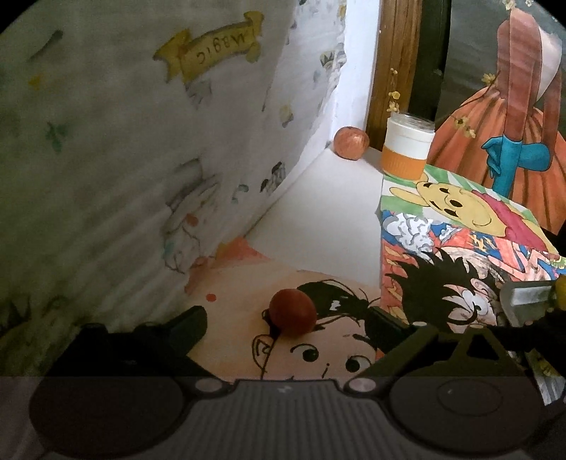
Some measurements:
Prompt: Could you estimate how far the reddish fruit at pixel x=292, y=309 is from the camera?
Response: 156 millimeters.

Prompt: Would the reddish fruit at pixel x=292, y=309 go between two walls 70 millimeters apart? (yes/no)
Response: Yes.

